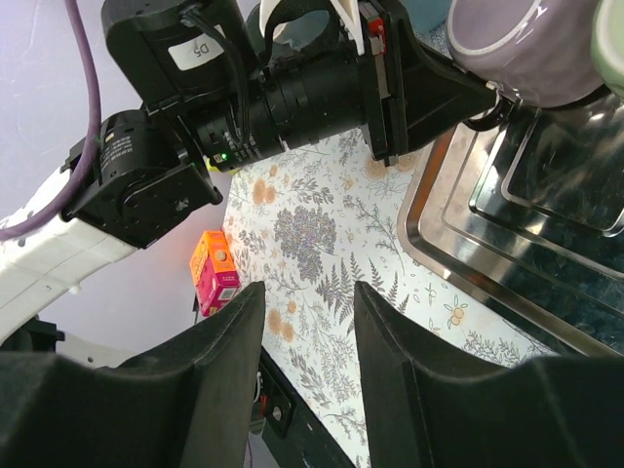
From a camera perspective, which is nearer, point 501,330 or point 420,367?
point 420,367

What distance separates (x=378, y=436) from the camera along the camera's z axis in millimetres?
93

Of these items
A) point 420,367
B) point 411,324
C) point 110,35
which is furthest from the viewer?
point 110,35

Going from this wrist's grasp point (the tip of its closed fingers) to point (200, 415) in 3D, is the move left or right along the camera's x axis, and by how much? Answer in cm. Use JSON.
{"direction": "left", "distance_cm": 1.7}

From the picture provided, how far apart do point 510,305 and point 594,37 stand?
0.193m

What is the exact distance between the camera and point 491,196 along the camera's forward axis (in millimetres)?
323

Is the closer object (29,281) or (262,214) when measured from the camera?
(29,281)

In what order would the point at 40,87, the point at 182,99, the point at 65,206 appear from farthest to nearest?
the point at 40,87
the point at 65,206
the point at 182,99

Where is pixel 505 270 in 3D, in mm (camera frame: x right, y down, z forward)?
(158, 26, 311)

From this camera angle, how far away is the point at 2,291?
10.23 inches

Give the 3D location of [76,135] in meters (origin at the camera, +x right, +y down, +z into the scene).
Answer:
(-0.393, -0.172, 0.632)

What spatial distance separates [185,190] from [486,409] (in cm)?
22.4

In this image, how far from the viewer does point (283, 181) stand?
0.598 metres

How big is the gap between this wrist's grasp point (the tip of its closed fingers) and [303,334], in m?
0.404

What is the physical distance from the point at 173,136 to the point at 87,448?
0.210 metres

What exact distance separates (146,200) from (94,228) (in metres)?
0.041

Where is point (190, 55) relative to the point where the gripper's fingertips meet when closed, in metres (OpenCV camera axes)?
(-0.061, -0.112, 0.044)

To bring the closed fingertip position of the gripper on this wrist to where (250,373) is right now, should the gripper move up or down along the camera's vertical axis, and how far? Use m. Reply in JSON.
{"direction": "down", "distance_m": 0.021}

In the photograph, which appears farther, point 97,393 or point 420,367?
point 420,367

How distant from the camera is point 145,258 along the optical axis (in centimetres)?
77.1

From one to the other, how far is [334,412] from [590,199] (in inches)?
14.30

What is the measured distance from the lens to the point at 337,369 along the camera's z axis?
476 mm

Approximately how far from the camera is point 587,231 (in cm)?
26.6

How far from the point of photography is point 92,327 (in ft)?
2.514

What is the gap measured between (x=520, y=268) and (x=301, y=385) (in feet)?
1.135

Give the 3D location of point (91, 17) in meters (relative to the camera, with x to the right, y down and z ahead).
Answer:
(-0.342, -0.342, 0.585)

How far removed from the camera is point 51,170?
2.069ft
